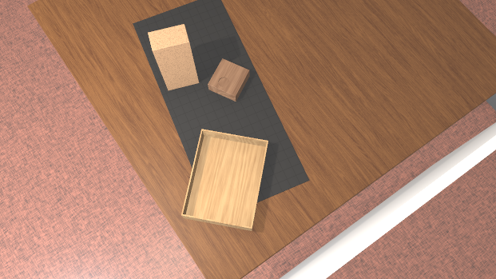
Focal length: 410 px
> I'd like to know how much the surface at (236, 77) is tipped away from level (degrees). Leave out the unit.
0
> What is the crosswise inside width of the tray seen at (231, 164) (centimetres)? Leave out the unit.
16
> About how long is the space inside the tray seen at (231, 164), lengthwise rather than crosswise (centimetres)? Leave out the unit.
22
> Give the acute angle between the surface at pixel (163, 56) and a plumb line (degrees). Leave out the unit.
0
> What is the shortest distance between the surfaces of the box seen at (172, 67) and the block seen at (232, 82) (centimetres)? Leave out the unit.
3
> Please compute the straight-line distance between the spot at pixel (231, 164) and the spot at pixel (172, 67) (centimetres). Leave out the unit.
28
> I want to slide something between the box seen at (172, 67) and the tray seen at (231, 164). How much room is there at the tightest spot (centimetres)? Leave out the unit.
15
